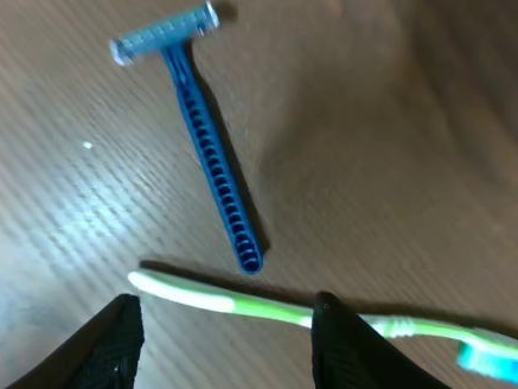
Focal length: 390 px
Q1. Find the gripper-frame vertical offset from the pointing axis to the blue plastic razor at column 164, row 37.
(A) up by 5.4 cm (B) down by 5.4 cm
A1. A

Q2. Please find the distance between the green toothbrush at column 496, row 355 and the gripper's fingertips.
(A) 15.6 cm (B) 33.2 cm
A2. A

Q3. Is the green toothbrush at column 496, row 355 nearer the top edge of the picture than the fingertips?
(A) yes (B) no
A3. B

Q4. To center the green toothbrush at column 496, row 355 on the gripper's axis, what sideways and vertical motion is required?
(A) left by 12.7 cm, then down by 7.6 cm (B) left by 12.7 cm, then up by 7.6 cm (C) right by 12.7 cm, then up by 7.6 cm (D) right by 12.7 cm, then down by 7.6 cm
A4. D

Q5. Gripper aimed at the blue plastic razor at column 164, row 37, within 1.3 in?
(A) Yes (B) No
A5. B

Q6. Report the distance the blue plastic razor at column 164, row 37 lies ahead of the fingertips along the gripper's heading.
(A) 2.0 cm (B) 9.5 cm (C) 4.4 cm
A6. B

